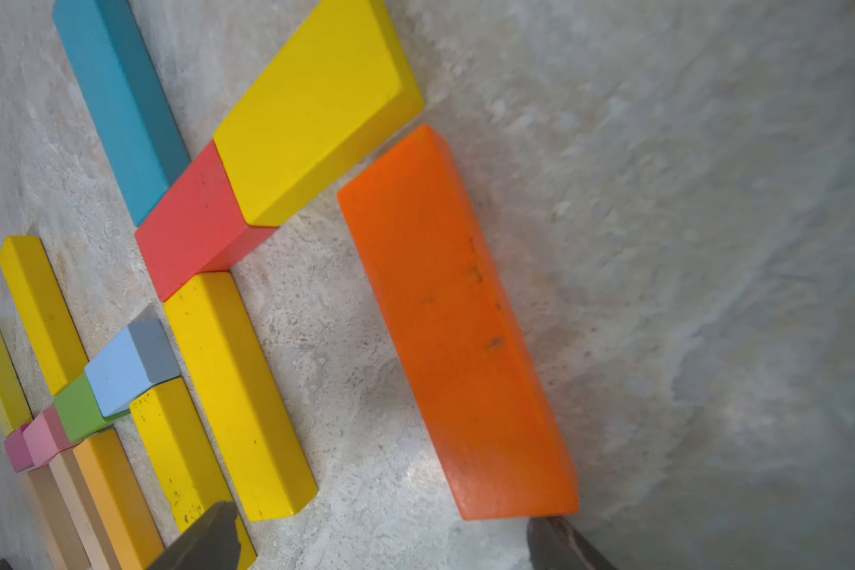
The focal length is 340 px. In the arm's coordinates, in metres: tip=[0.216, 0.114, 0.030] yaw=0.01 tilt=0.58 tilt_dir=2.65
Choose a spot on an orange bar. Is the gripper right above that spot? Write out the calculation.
Orange bar: at (454, 325)
Spot straight below the gripper: (414, 472)
Gap right in the picture ≈ 0.017 m
Gap up in the picture ≈ 0.052 m
Picture right, in the arm's axes = (cos(yaw), sin(yaw)) = (cos(0.01), sin(0.01)) = (1.000, 0.010)
Picture up, in the arm's axes = (-sin(yaw), cos(yaw)) = (-0.010, 1.000)
Move = gap right × picture right + gap up × picture up = 0.017 × (1.000, 0.010) + 0.052 × (-0.010, 1.000) = (0.016, 0.052) m
Goal = tip + move = (0.216, 0.114) + (0.016, 0.052) = (0.232, 0.166) m
Length of the move = √(0.016² + 0.052²) = 0.054 m
Lined up (within 0.02 m)? 0.054 ≥ 0.02, so no
